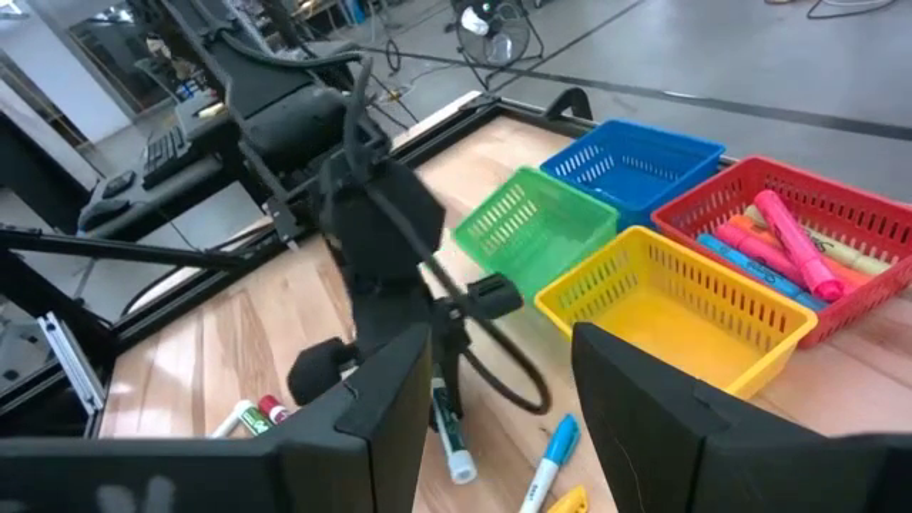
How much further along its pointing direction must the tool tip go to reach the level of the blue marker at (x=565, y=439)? 6.4 inches.
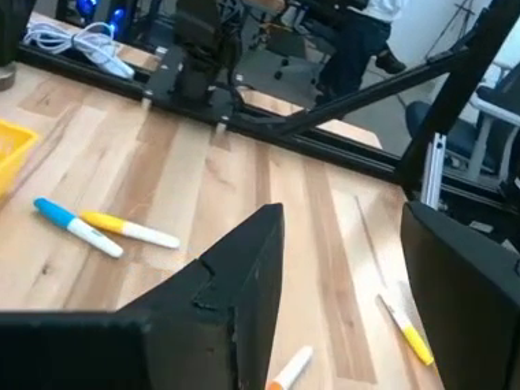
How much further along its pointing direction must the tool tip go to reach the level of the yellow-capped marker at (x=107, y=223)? 9.6 inches.
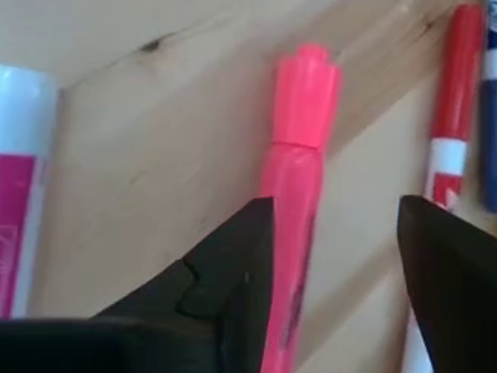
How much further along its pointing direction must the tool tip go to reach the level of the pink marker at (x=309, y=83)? 1.3 inches.
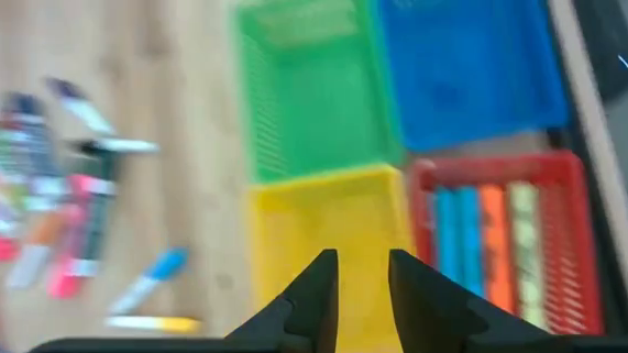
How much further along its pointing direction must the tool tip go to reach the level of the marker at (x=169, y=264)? 7.7 inches.
